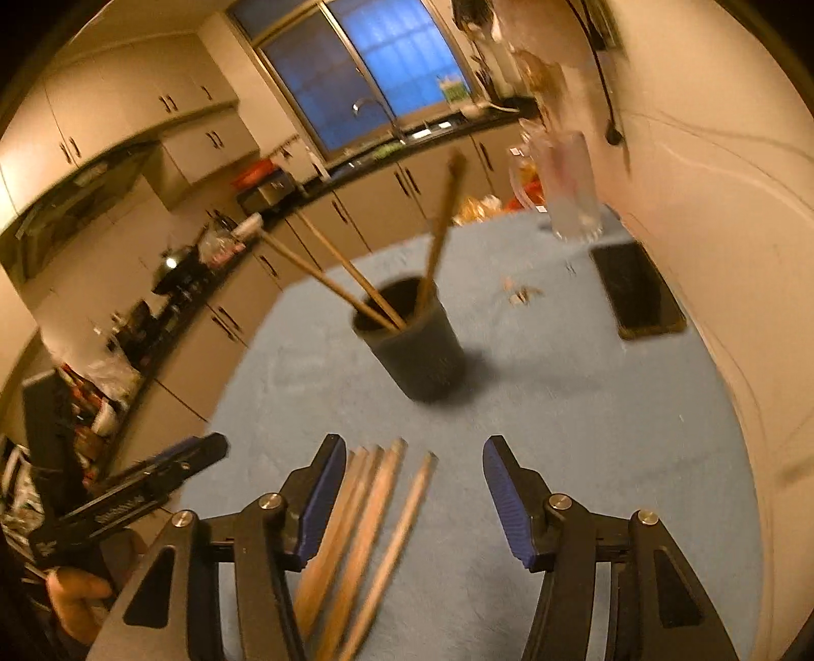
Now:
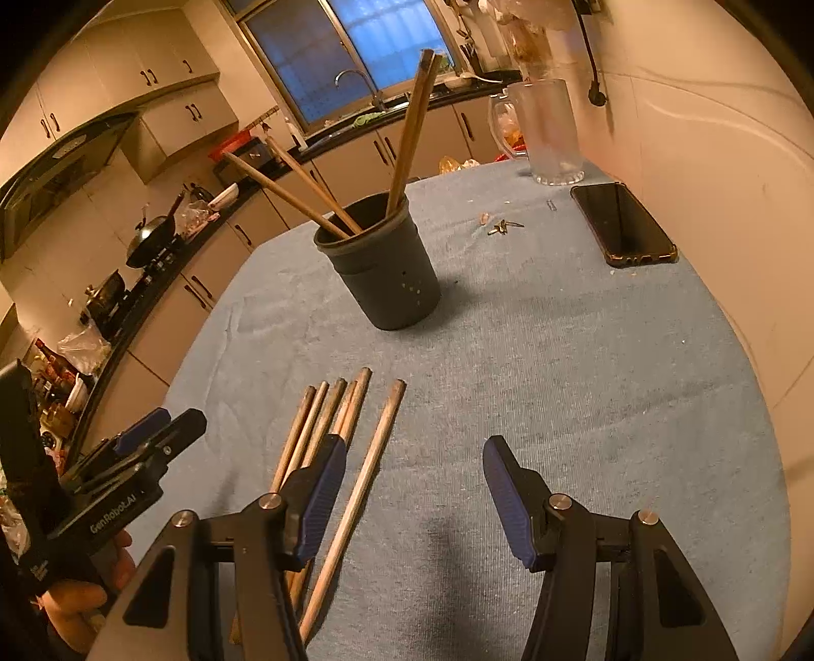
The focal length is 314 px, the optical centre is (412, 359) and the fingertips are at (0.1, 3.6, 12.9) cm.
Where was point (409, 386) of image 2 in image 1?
[438, 457]
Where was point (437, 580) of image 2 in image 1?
[460, 618]
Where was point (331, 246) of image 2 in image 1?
[368, 333]
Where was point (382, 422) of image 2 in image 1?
[416, 488]
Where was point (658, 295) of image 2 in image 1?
[664, 371]
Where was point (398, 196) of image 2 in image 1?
[428, 286]
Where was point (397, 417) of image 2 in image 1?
[428, 485]
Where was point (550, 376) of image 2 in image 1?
[562, 453]
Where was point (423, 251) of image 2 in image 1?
[450, 333]
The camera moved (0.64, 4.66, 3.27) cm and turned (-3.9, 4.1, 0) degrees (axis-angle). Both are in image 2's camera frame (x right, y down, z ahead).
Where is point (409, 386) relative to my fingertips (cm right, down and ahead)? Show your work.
In image 1: (438, 457)
Lens distortion: too large to triangulate
Depth by eye ≈ 23.5 cm
Right of the camera = (x - centre x) * depth / focal length = (409 - 412) * 23.5 / 314 = -0.2 cm
Down from the camera = (y - centre y) * depth / focal length = (386 - 359) * 23.5 / 314 = 2.0 cm
Offset = (right, down, depth) - fingertips = (-0.2, 2.0, 23.5) - (0.1, 3.6, 12.9) = (-0.3, -1.6, 10.6) cm
If I closed now, would that point be between the fingertips? no
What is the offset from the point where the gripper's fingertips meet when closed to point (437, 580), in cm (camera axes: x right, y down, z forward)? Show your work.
In image 1: (460, 618)
Lens distortion: too large to triangulate
Depth by eye ≈ 14.2 cm
Right of the camera ≈ 1.4 cm
Down from the camera ≈ 12.2 cm
Offset = (right, down, depth) - fingertips = (1.4, 12.2, 14.2) - (0.1, 3.6, 12.9) = (1.3, 8.6, 1.3) cm
If I closed now, would that point be between the fingertips? no
